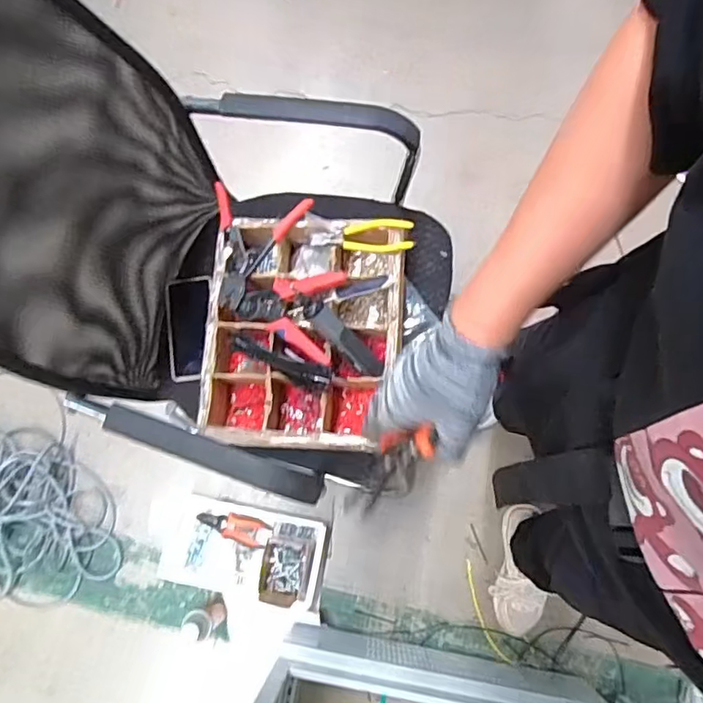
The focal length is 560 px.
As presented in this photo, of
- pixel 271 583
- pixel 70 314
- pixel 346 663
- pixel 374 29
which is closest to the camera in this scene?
pixel 70 314

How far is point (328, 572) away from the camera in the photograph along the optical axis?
120.1 centimetres

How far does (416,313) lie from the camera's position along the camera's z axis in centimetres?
89.4

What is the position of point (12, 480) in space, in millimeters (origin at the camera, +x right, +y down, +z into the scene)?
(-722, 273, 1209)

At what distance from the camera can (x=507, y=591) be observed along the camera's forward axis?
113.1 centimetres

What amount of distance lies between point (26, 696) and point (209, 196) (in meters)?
1.09

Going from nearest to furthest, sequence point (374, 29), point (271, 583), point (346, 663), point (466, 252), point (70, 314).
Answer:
point (70, 314) → point (346, 663) → point (271, 583) → point (466, 252) → point (374, 29)

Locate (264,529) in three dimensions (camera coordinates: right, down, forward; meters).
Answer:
(-0.180, 0.368, 1.180)

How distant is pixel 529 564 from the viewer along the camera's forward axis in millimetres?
1024

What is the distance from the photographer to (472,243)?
4.340 ft

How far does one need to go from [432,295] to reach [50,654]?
1080 millimetres

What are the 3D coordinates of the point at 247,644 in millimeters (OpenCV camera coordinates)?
(-212, 594, 1161)

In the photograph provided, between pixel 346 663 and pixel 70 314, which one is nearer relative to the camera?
pixel 70 314

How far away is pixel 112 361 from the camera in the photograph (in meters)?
0.85

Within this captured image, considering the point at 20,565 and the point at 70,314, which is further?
the point at 20,565

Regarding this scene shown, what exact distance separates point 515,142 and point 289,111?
83.4 centimetres

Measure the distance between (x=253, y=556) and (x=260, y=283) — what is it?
0.65m

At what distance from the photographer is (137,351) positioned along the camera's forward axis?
2.840ft

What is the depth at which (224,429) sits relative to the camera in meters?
0.79

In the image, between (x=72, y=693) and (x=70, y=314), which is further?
(x=72, y=693)

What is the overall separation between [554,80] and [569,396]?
1294 mm

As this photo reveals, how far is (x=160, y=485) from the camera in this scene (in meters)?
1.25

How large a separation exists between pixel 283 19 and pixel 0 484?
1.30 meters
